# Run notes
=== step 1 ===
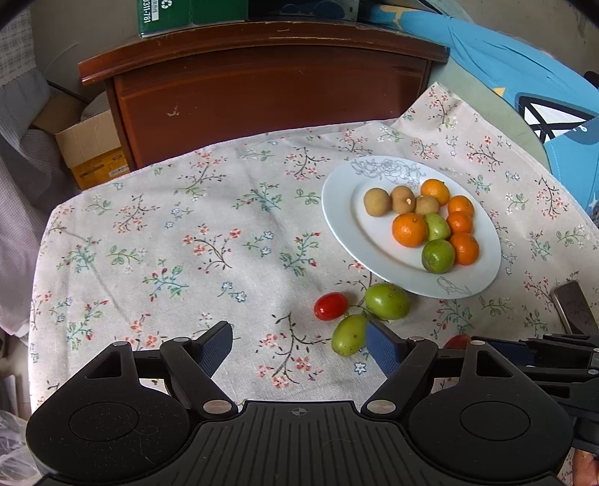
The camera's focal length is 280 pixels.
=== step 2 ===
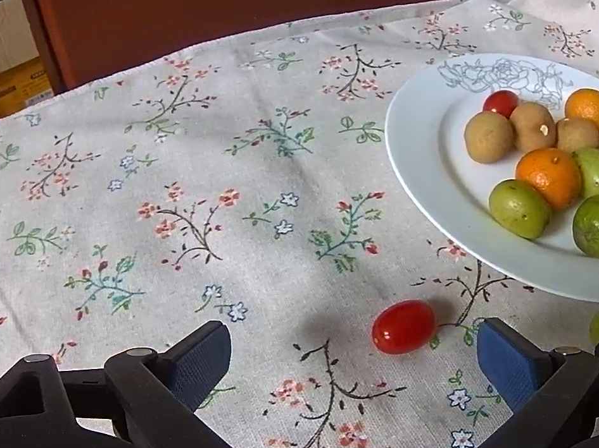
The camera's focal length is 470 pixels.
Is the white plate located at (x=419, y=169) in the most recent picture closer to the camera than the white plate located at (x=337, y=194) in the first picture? yes
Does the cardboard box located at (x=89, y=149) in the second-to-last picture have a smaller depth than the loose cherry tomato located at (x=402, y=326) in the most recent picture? no
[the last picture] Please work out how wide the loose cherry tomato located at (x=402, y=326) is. roughly 2.7 centimeters
